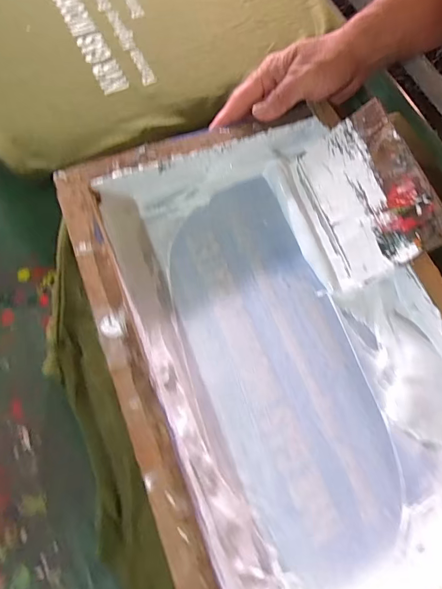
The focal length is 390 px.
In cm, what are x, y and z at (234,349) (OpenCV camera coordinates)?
(1.8, 4.1, 35.2)

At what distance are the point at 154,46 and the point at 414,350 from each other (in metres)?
0.433

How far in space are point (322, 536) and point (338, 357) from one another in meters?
0.128

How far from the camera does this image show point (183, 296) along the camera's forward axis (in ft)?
1.184

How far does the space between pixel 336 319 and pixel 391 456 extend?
11.7 cm

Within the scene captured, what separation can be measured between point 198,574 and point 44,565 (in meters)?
0.136

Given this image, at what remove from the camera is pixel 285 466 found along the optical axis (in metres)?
0.329

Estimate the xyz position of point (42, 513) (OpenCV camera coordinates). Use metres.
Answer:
(-0.125, 0.157, 0.363)

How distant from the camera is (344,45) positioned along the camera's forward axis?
0.315 metres

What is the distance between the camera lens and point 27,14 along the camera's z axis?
1.500ft

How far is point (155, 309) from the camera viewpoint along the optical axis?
36.3 centimetres

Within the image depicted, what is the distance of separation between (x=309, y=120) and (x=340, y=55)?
6.9 cm

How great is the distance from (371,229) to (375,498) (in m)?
0.214

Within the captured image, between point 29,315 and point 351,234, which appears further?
point 29,315

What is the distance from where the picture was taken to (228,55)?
42.3 centimetres

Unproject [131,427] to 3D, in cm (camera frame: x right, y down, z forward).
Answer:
(-5.4, 8.4, 30.6)

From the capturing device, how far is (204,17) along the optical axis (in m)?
0.443

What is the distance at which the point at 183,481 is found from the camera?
29.2 cm

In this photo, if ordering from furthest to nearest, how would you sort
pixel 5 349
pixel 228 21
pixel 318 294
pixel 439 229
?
pixel 228 21 → pixel 5 349 → pixel 318 294 → pixel 439 229

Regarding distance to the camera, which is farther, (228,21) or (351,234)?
(228,21)

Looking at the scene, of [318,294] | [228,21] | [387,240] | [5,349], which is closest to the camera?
[387,240]

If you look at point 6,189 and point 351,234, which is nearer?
point 351,234

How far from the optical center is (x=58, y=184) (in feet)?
1.161
